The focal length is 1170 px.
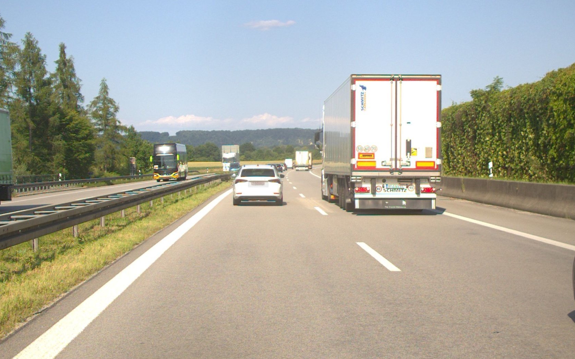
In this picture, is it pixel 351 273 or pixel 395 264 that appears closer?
pixel 351 273

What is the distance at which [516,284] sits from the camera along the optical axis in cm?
1469

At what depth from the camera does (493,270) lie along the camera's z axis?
16514 mm

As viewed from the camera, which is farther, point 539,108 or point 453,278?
point 539,108

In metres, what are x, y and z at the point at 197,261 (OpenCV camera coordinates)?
(-1.36, 1.23, 17.75)

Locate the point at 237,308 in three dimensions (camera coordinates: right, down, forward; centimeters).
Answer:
(-53, 134, 1224)

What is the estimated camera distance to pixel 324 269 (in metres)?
16.5

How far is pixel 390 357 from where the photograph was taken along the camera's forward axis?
912 cm

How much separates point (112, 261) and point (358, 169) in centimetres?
1825

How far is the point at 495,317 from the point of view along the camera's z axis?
1162 cm

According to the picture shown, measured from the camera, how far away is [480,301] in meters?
12.8

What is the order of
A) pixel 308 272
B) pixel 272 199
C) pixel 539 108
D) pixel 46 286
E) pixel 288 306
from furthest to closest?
pixel 539 108
pixel 272 199
pixel 308 272
pixel 46 286
pixel 288 306

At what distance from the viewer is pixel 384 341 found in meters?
10.0

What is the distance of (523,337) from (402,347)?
123 centimetres

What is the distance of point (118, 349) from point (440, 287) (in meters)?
5.79

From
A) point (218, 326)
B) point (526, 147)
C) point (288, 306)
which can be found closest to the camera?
point (218, 326)

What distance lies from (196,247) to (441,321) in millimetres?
9580

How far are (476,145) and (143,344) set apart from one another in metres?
49.5

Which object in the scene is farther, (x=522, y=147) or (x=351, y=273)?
(x=522, y=147)

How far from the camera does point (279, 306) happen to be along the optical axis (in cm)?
1238

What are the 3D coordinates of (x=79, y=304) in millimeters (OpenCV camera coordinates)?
(-2206, 1314, 12453)

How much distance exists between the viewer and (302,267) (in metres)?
16.9

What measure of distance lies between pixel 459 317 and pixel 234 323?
2.27m
